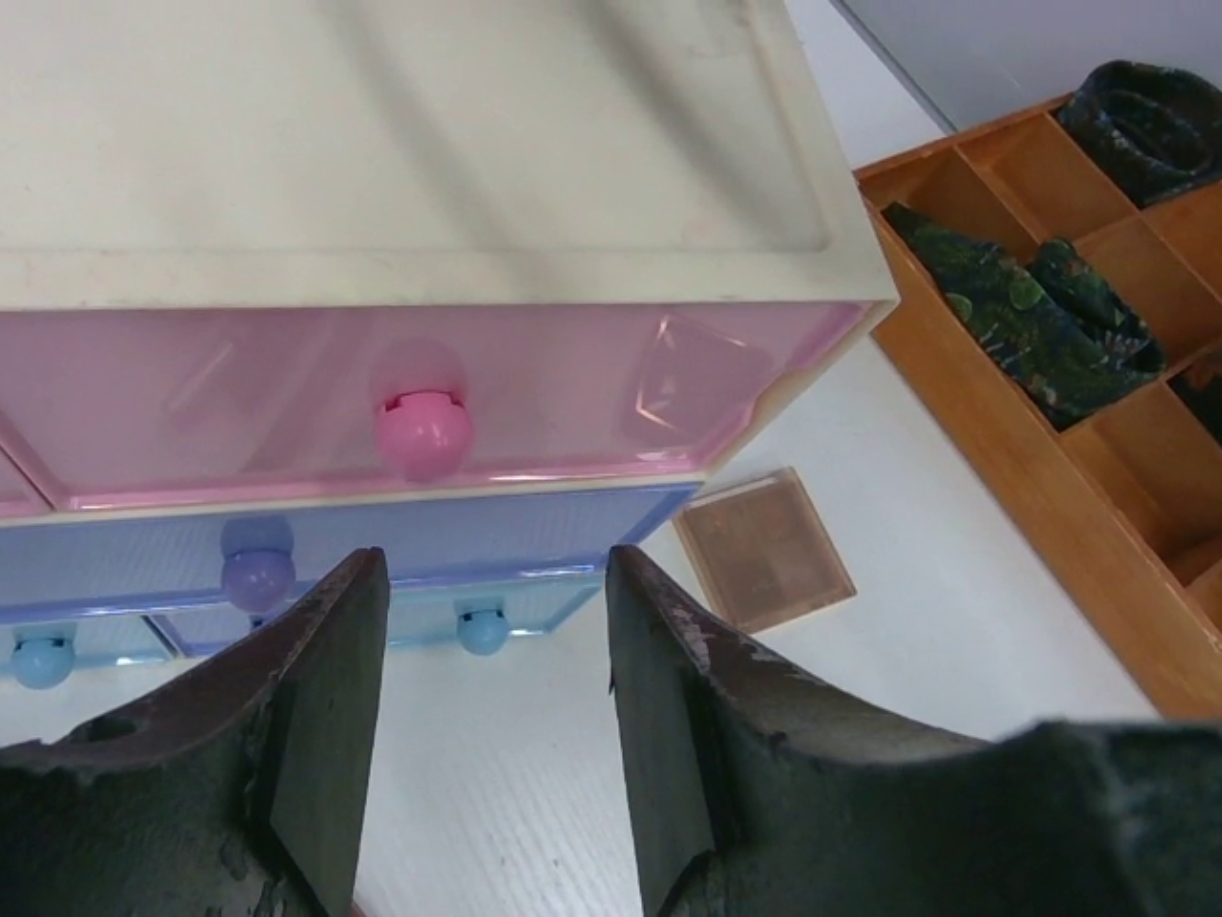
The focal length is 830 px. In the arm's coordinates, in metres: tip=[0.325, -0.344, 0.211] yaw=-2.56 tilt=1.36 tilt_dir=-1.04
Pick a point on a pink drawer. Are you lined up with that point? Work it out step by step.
Pink drawer: at (205, 405)
Where the gripper would land, going straight down: (403, 735)
Gap right in the image: about -0.053 m
Gap up in the image: about 0.024 m
Image right, in the arm's axes = (cos(yaw), sin(yaw)) = (cos(-2.56), sin(-2.56)) = (-0.836, -0.549)
Image up, in the arm's axes = (-sin(yaw), cos(yaw)) = (0.549, -0.836)
Move = gap right * image right + gap up * image up = -0.053 * (-0.836, -0.549) + 0.024 * (0.549, -0.836) = (0.057, 0.009) m
New position = tip + move = (0.325, -0.344) + (0.057, 0.009) = (0.382, -0.335) m
Distance to move = sqrt(0.057^2 + 0.009^2) = 0.058 m
Lined up (within 0.02 m)? 0.058 >= 0.02, so no
